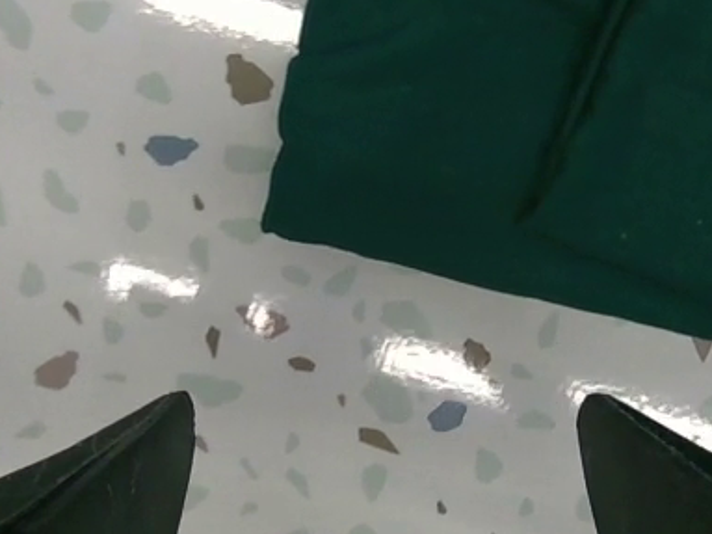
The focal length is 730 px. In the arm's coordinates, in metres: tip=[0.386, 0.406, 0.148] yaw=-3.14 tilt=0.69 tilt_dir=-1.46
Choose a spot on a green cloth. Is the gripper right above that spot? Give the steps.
Green cloth: at (664, 97)
Going straight down, the gripper lands at: (419, 307)
Gap right in the picture ≈ 0.074 m
Gap up in the picture ≈ 0.072 m
Picture right, in the arm's axes = (cos(yaw), sin(yaw)) = (cos(-3.14), sin(-3.14)) = (-1.000, -0.002)
Picture up, in the arm's axes = (-sin(yaw), cos(yaw)) = (0.002, -1.000)
Move = gap right × picture right + gap up × picture up = 0.074 × (-1.000, -0.002) + 0.072 × (0.002, -1.000) = (-0.074, -0.072) m
Target = tip + move = (0.386, 0.406) + (-0.074, -0.072) = (0.312, 0.334) m
Length of the move = √((-0.074)² + (-0.072)²) = 0.103 m
Lined up (within 0.02 m)? 0.103 ≥ 0.02, so no
